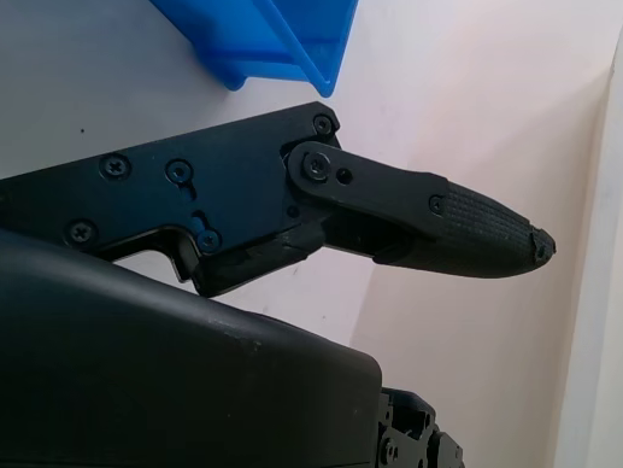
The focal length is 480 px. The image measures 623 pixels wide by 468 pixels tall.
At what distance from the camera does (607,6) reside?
773 mm

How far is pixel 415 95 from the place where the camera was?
61.0 cm

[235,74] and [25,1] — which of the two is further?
[235,74]

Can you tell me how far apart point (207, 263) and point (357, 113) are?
414 millimetres

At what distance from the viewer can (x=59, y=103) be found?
0.21 metres

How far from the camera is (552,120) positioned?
75.2cm

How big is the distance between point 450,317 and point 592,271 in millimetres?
221

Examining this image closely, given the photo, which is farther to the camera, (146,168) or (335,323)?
(335,323)

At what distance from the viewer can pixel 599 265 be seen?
0.53 m

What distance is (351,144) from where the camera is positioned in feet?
1.53

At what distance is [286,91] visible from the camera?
0.36 meters

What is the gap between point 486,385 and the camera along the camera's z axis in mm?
644

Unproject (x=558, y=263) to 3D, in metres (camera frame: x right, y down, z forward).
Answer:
(0.355, 0.042, 0.652)

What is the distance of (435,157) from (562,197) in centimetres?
22.1

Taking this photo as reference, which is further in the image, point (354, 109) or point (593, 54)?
point (593, 54)

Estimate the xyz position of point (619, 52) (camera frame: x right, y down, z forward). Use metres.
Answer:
(0.416, -0.246, 0.605)

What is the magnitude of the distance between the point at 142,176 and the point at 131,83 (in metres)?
0.19

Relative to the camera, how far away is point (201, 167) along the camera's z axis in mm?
82

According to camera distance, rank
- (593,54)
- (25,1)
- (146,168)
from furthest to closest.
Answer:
(593,54) > (25,1) > (146,168)

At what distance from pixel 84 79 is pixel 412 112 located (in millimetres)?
465

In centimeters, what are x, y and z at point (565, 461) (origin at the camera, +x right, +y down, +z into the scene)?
(25.9, 23.2, 45.9)

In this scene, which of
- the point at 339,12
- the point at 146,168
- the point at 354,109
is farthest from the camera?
the point at 354,109

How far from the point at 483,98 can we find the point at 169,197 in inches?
33.18
